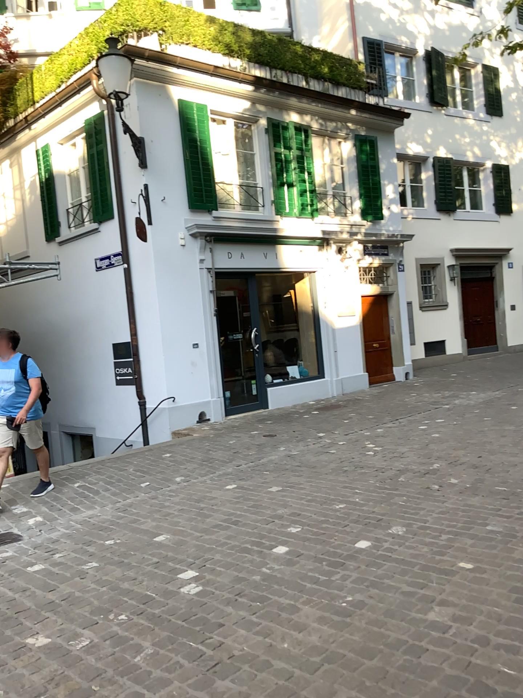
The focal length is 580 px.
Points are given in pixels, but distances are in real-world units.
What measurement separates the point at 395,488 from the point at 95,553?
235 cm

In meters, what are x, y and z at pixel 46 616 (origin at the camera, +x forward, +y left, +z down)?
(2.99, 1.10, 1.41)

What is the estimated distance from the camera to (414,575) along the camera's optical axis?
3.02 m

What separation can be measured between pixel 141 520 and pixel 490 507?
105 inches

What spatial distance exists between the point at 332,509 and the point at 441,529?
3.02ft

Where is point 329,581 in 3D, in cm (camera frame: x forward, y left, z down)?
(309, -37, 127)

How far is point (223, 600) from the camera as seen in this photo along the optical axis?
9.85 ft

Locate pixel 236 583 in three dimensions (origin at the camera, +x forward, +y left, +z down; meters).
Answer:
(3.19, 0.13, 1.33)

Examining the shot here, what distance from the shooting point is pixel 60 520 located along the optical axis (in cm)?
500

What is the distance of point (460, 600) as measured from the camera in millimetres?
2707

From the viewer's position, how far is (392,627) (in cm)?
253

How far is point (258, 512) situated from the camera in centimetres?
455

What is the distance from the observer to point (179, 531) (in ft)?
14.1

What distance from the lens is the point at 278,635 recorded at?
258 cm

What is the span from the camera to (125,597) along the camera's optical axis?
315cm
